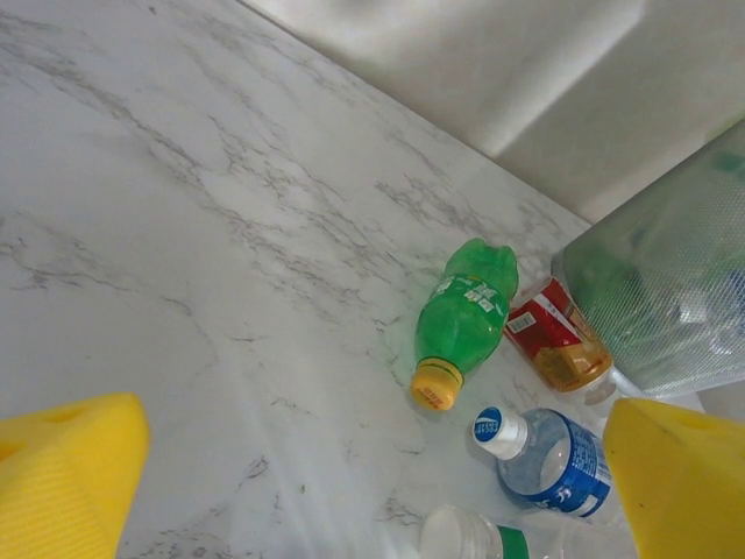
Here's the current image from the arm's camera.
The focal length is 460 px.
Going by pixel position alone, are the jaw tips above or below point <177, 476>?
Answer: above
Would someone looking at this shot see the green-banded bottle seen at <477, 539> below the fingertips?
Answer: yes
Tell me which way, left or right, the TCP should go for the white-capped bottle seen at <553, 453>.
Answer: right
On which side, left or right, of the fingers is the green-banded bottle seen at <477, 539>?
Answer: right
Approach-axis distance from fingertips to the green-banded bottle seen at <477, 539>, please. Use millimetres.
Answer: 73 millimetres
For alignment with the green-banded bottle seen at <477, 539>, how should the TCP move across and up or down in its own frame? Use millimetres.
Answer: 55 millimetres right / 167 millimetres down
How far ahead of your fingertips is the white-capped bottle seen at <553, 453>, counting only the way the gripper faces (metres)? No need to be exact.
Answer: 0.13 metres
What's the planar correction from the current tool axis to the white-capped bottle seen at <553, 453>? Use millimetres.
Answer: 115 millimetres right / 171 millimetres down
